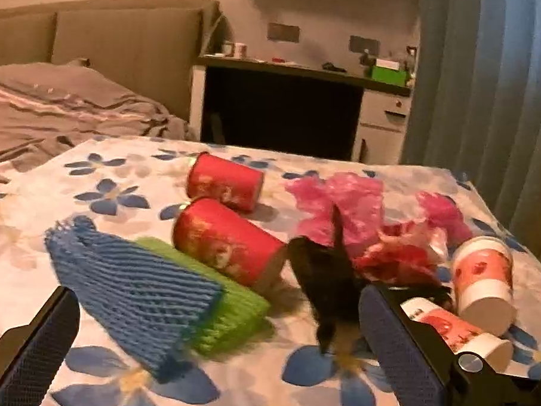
Would you mind estimating how wide the red paper cup at <209, 232> is? Measure in cm. Answer in a sentence.

The true width of the red paper cup at <209, 232> is 4.9 cm.

If you measured the red paper cup at <209, 232> with a tape, what would you get along its longest side? Measure in cm. Answer in a sentence.

The actual length of the red paper cup at <209, 232> is close to 9.5 cm.

